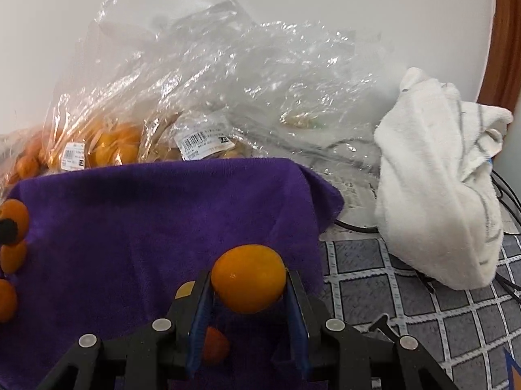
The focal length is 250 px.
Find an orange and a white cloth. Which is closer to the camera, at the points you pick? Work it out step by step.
Orange: pixel (248, 276), depth ≈ 10.2 cm
White cloth: pixel (437, 206), depth ≈ 13.1 cm
Comparison: 10.2 < 13.1
Closer to the camera: orange
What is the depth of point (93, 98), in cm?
26.1
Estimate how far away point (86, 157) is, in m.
0.25
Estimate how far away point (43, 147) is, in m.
0.28
